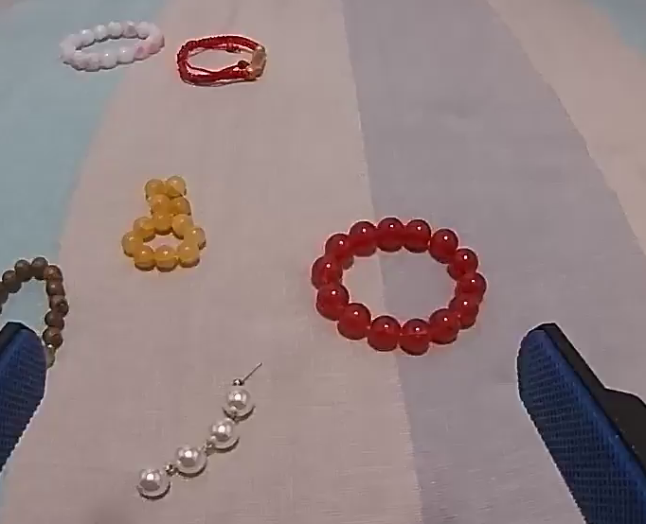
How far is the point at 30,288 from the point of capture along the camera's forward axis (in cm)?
23.8

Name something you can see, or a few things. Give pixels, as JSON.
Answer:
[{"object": "pearl strand", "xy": [196, 457]}, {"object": "red bead bracelet", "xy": [399, 285]}]

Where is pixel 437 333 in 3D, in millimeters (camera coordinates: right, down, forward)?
(49, 31, 247)

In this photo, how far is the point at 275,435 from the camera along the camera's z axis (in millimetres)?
211

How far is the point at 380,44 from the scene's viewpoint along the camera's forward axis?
41.4 centimetres

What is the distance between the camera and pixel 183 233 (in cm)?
26.4

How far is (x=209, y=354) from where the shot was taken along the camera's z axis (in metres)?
0.230

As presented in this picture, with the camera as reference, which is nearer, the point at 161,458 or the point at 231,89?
the point at 161,458

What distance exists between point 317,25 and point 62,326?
0.313m

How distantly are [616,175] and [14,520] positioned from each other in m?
0.361

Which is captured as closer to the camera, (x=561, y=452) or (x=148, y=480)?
(x=561, y=452)

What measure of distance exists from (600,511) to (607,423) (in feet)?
0.048

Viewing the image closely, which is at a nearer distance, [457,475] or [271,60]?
[457,475]

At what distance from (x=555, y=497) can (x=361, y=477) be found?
0.076m

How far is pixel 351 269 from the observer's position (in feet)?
0.874

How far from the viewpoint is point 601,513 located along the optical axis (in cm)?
8.0

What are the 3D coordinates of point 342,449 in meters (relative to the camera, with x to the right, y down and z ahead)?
(0.008, 0.070, 0.211)

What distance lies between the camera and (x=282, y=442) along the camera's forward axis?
0.689 feet
